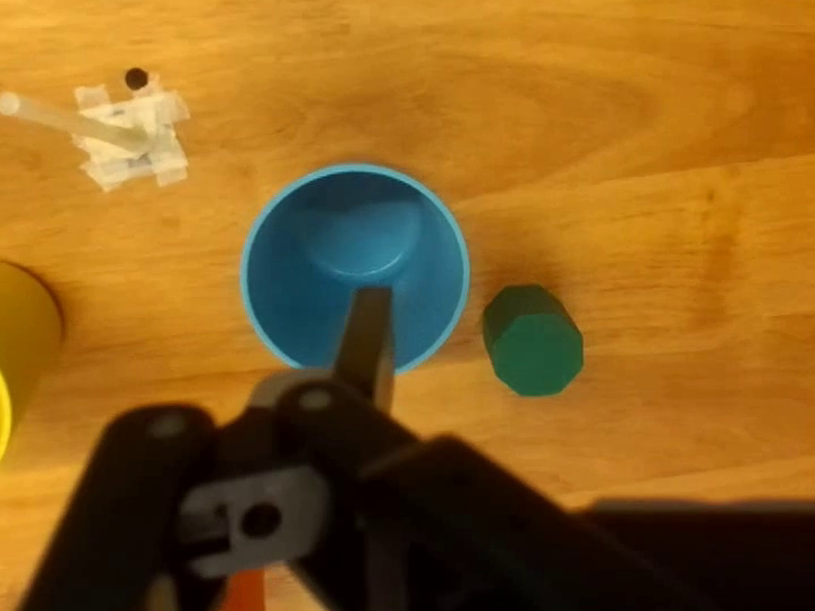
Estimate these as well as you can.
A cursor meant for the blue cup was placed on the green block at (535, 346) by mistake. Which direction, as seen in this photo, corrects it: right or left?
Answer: left
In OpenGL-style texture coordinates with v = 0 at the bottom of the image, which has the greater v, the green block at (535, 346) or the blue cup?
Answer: the blue cup
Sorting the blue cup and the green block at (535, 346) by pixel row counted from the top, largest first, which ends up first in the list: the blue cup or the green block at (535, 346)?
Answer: the green block
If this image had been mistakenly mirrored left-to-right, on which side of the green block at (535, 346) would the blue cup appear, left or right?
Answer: right
